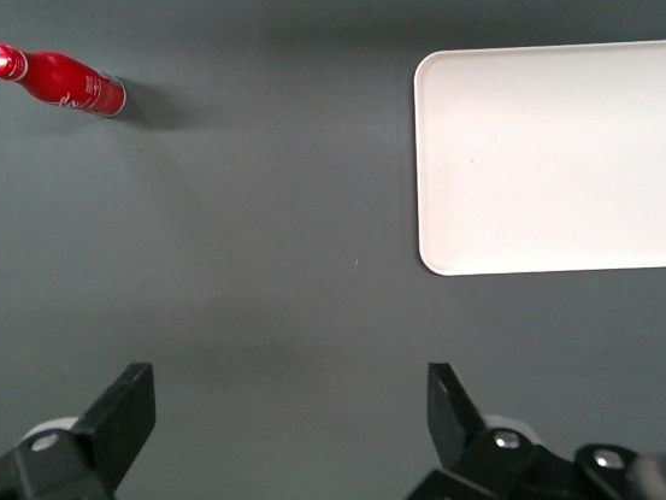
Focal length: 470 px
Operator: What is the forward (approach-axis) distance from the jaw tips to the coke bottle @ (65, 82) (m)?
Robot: 0.316 meters
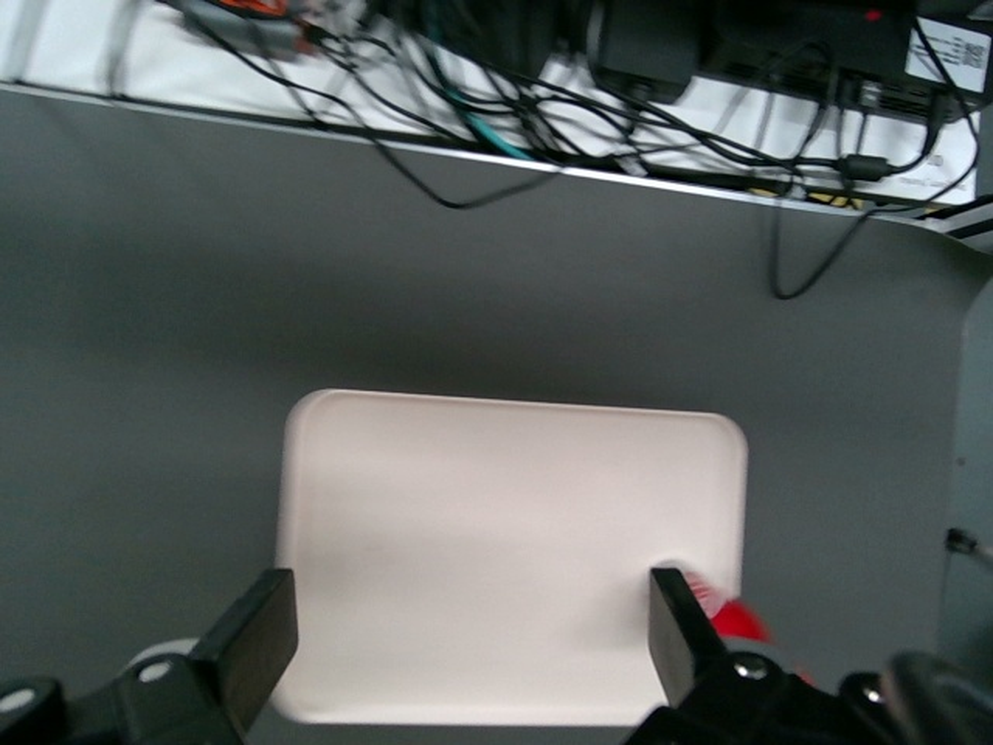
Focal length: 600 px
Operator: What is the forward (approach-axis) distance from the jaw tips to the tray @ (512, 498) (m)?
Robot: 0.318 meters
